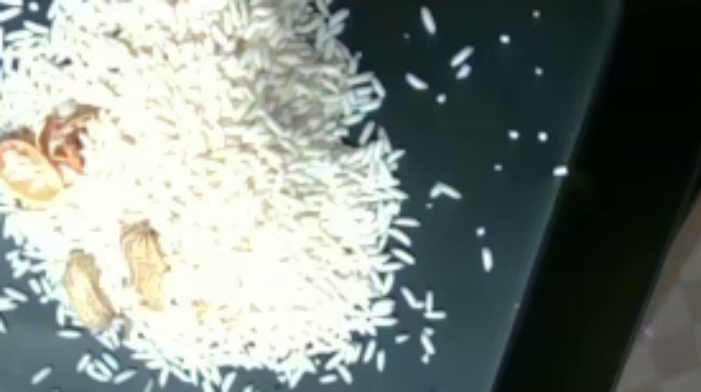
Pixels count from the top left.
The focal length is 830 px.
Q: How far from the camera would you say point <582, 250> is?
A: Roughly 20 centimeters from the viewpoint.
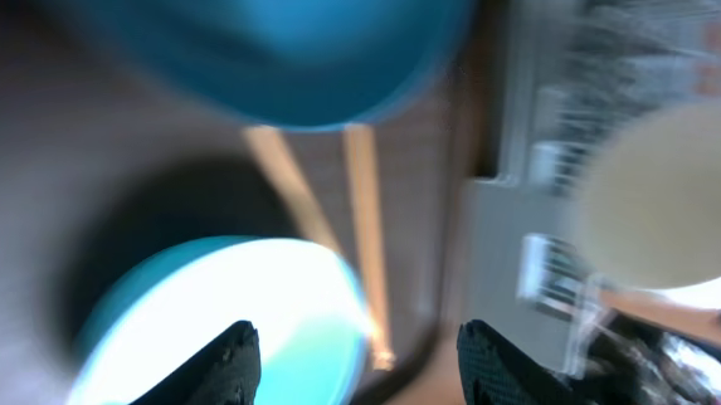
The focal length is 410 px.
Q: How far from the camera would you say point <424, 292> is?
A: Roughly 32 centimeters from the viewpoint.
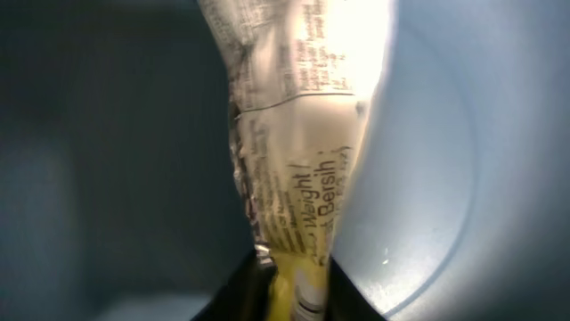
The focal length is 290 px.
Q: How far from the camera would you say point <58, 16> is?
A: Roughly 9 centimeters from the viewpoint.
